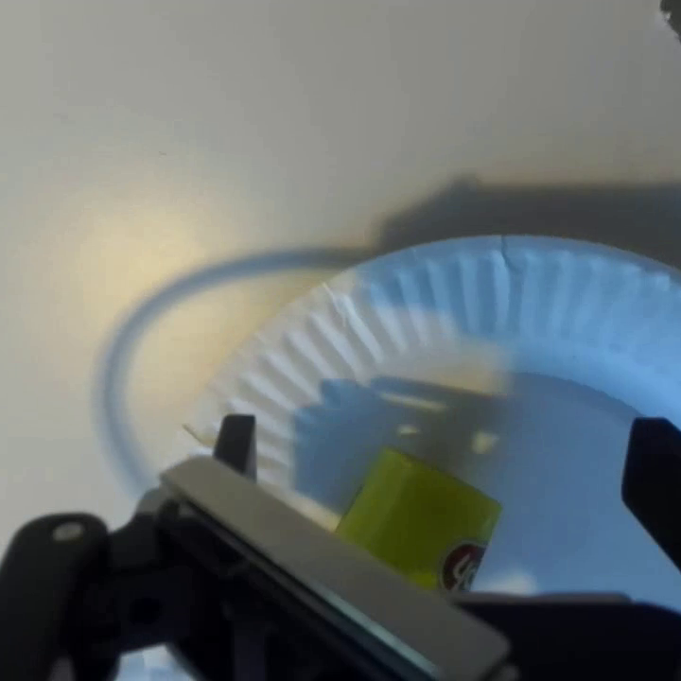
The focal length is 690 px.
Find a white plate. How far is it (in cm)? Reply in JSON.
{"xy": [480, 353], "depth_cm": 21.0}
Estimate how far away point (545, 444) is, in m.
0.213
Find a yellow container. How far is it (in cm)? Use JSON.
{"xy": [421, 518], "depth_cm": 17.8}
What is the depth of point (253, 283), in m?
0.215
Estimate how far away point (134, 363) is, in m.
0.220
